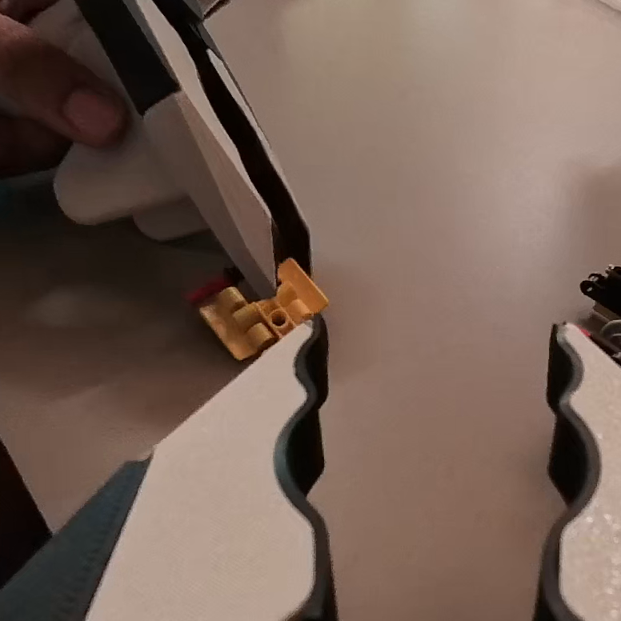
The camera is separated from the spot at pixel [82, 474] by 7.9 inches.
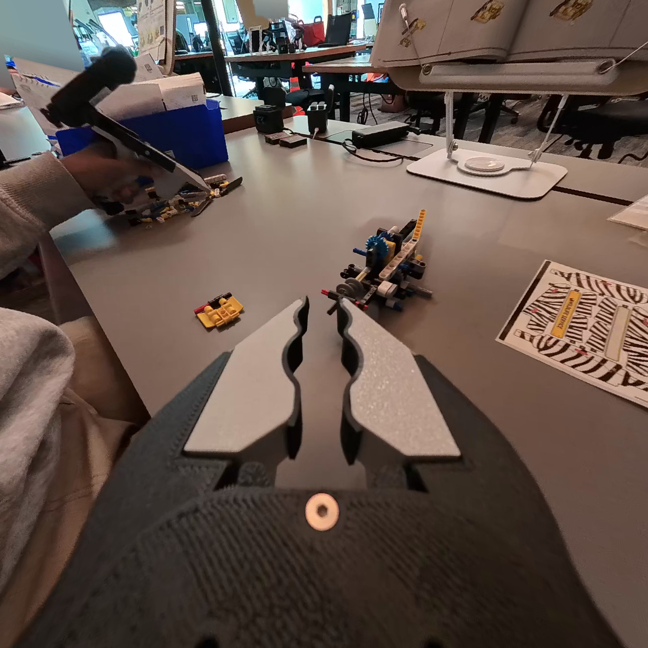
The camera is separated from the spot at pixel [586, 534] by 5.5 inches.
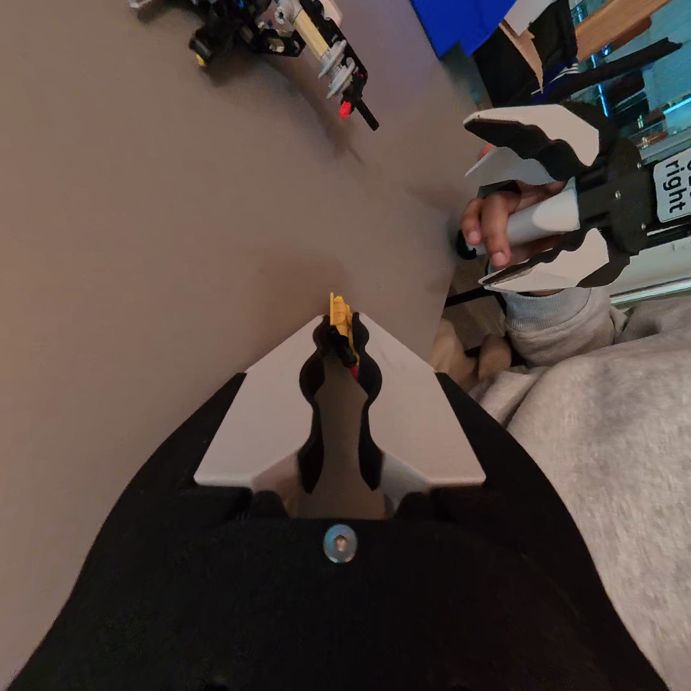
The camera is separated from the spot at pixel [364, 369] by 4.2 inches.
